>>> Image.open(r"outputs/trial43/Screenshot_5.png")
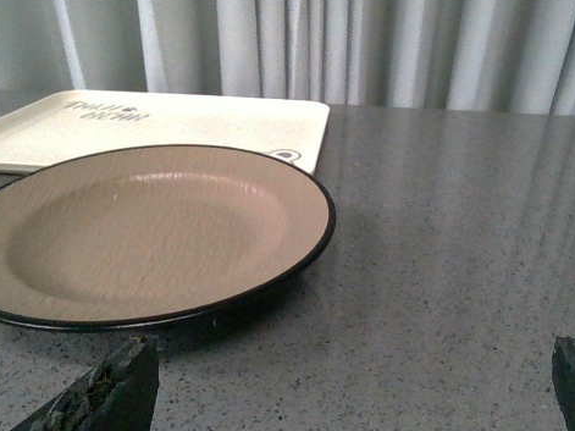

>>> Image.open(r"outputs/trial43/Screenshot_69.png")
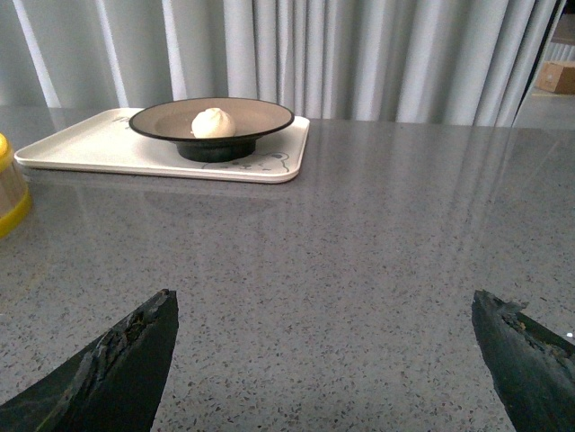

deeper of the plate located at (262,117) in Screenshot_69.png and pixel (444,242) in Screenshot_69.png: the plate located at (262,117) in Screenshot_69.png
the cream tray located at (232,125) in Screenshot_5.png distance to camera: 24 inches
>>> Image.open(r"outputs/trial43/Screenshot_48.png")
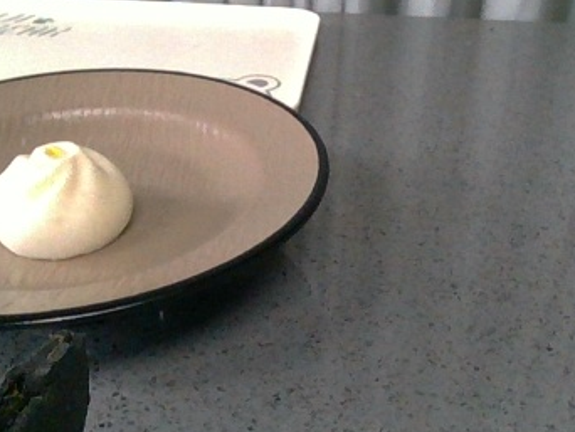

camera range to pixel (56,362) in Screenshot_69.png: 8 inches
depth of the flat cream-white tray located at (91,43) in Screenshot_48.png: 23 inches
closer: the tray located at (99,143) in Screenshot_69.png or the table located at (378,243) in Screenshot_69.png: the table
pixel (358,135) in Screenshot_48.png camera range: 17 inches
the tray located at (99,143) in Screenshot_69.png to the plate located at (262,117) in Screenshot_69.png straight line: 10 inches
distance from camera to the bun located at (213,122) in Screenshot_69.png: 18 inches
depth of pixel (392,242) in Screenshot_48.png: 13 inches
